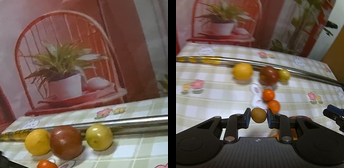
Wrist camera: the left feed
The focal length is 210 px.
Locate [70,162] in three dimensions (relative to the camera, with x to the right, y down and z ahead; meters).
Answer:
(-0.028, 0.139, 0.359)

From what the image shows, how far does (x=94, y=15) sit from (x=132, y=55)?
188 millimetres

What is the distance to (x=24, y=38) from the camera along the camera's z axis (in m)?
0.793

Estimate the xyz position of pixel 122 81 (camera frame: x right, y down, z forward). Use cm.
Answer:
(13.5, -0.9, 72.6)

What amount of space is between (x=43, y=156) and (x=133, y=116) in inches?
8.33

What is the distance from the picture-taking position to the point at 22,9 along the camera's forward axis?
2.476 feet

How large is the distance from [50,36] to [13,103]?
0.377 metres

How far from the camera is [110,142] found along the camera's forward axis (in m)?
0.346

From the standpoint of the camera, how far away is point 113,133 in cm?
38.1

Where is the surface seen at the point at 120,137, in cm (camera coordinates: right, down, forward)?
(6.7, 9.9, 36.9)

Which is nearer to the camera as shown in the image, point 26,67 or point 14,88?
point 26,67

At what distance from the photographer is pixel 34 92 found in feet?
2.870

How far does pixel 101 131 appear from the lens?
345mm

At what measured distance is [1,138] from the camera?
59.6 centimetres

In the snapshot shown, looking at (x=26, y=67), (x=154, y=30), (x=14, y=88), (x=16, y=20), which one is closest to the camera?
(x=154, y=30)

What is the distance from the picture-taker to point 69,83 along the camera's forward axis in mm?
798

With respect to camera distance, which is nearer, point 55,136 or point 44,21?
point 55,136

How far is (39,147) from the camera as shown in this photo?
40.1cm

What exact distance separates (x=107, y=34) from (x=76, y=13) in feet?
0.425

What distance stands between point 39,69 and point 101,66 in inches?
10.11

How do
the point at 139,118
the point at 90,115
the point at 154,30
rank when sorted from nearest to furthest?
the point at 139,118 → the point at 90,115 → the point at 154,30

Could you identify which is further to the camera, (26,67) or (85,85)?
(26,67)

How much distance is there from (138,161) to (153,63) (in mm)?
444
